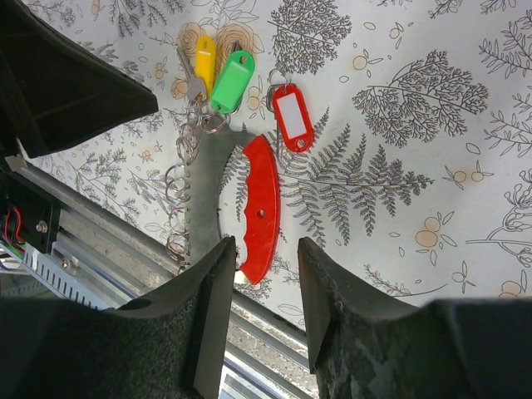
Best lateral move for the gripper to clear the red tag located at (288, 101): left.
In the frame, the yellow-tagged key located at (205, 49) relative to the red tag is on the left.
Looking at the green-tagged key located at (237, 72), you'd find the gripper off to the right in this shot.
